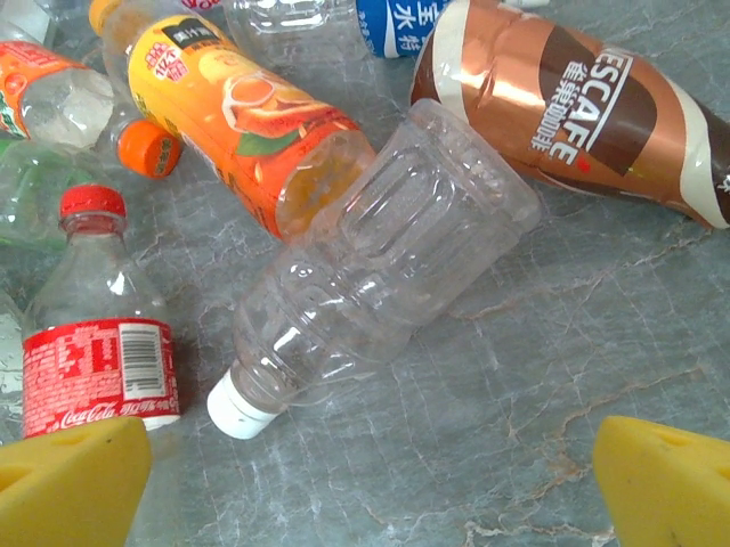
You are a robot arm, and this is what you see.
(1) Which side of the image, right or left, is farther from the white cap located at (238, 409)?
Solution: right
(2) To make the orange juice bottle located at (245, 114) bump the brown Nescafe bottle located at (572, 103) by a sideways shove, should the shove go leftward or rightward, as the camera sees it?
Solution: rightward
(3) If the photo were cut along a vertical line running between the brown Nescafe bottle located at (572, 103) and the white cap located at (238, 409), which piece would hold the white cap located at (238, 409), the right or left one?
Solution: left
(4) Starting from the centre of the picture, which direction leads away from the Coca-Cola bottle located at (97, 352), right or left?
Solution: right
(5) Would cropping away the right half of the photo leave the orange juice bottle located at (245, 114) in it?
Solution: yes
